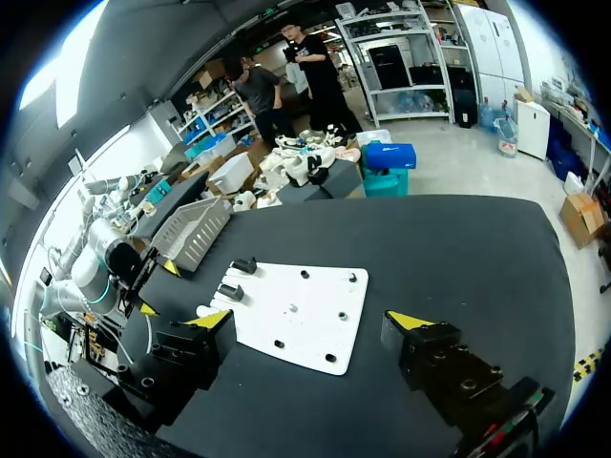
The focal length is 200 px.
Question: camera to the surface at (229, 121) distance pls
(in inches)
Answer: 130.3 inches

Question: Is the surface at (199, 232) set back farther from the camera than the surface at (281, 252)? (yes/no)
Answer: yes

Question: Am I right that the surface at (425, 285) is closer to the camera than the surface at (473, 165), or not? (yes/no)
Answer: yes

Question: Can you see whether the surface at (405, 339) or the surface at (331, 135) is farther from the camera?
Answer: the surface at (331, 135)

